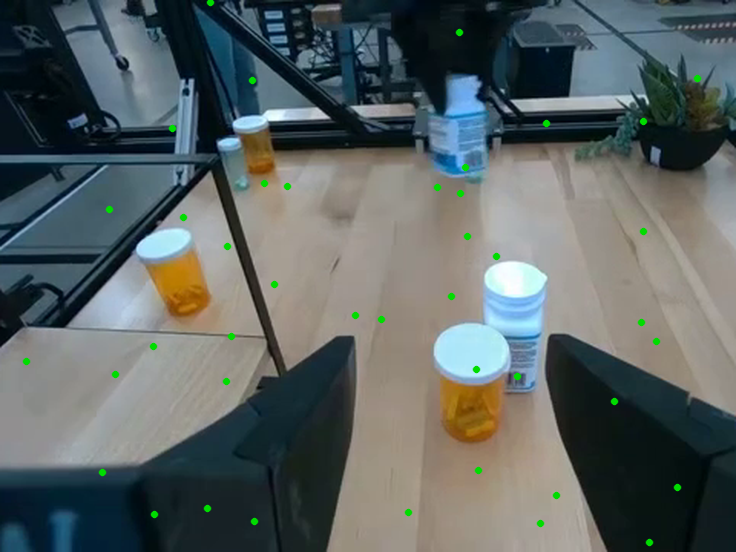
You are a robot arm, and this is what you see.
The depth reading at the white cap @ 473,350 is 28.9 centimeters.
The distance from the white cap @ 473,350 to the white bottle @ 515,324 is 3.9 centimeters.
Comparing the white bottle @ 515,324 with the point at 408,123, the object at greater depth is the point at 408,123.
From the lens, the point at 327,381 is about 8.2 centimeters away.
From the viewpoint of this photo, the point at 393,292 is 45.1 centimeters away.
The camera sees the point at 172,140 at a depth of 79.4 centimeters.
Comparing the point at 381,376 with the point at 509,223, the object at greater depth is the point at 509,223.
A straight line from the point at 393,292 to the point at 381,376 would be 10.1 centimeters long.
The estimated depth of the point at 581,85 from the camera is 322.8 centimeters.
